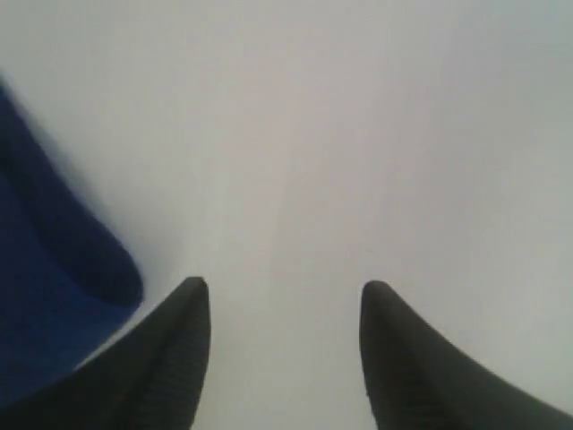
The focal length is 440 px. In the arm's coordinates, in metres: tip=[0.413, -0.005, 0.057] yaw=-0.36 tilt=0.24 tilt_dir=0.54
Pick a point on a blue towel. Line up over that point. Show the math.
Blue towel: at (70, 281)
Going straight down, the gripper lands at: (261, 257)
Gap right in the image ≈ -0.068 m
Gap up in the image ≈ -0.006 m
Image right, in the arm's axes = (cos(yaw), sin(yaw)) = (cos(-0.36), sin(-0.36)) = (0.936, -0.352)
Image up, in the arm's axes = (-sin(yaw), cos(yaw)) = (0.352, 0.936)
Move = gap right * image right + gap up * image up = -0.068 * (0.936, -0.352) + (-0.006) * (0.352, 0.936) = (-0.066, 0.018) m
New position = tip + move = (0.413, -0.005) + (-0.066, 0.018) = (0.347, 0.013) m
Length of the move = sqrt((-0.066)^2 + 0.018^2) = 0.068 m
Lined up before the move (within 0.02 m)? 0.068 >= 0.02, so no
